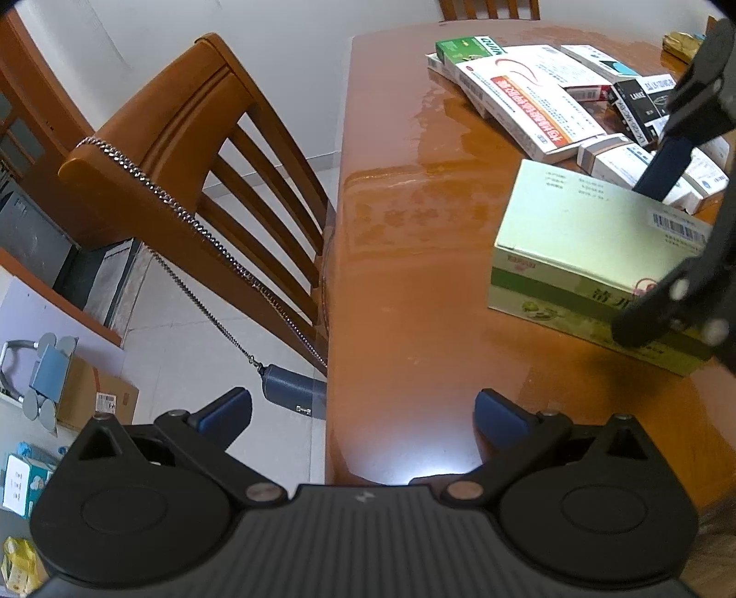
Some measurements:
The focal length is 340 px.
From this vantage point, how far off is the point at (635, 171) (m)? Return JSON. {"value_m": 0.166}
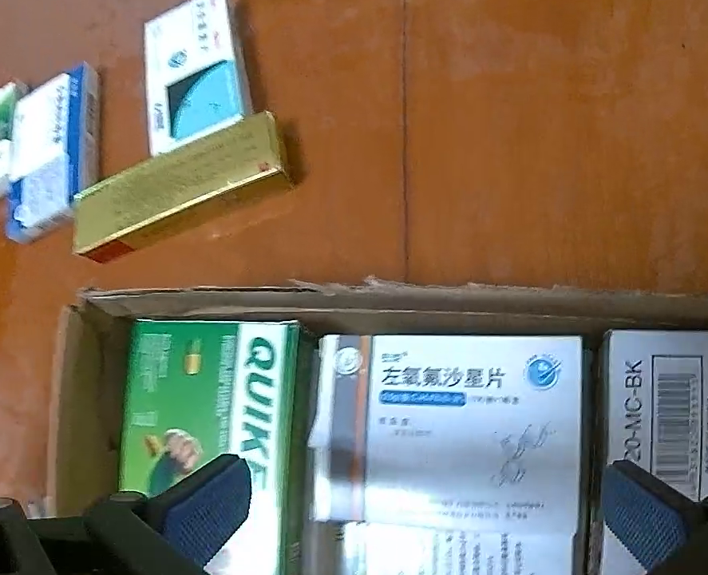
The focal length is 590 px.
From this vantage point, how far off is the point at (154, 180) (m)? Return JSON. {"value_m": 0.316}
